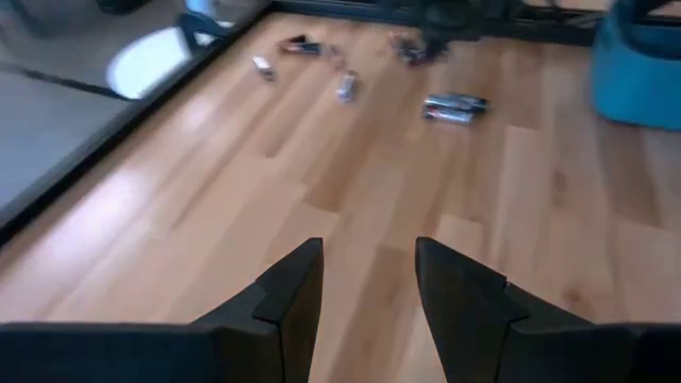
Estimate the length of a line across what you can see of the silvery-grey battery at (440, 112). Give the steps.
Physical size ≈ 5.4 cm
Edges: (423, 110), (471, 118)
Size in pixels = √((471 - 423)² + (118 - 110)²) = 49 px
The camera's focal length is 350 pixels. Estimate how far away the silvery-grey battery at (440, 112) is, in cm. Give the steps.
Distance = focal length × physical size / size in pixels = 350 × 5.4 / 49 = 38.6 cm
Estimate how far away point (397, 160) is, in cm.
35.4
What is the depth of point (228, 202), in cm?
33.1
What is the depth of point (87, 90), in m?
2.19
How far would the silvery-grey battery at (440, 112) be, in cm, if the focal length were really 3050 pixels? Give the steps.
Distance = focal length × physical size / size in pixels = 3050 × 5.4 / 49 = 336.1 cm
